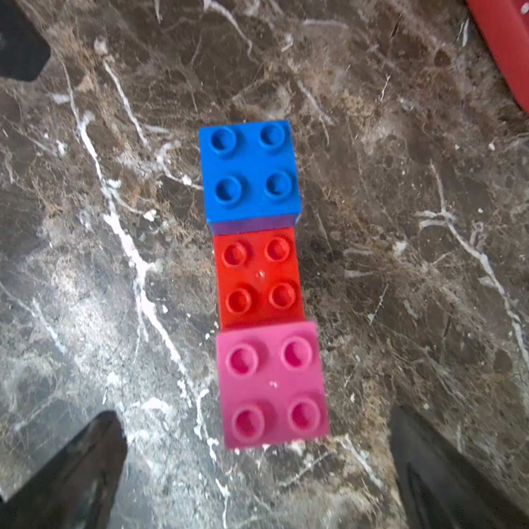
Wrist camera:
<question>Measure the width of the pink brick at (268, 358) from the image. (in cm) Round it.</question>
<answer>3 cm wide.</answer>
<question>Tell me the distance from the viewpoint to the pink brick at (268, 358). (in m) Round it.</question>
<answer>0.10 m.</answer>
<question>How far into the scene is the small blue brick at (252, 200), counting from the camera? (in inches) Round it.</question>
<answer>Maybe 4 in.</answer>
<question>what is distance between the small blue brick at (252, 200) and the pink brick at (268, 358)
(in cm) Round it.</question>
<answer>Best guess: 5 cm.</answer>
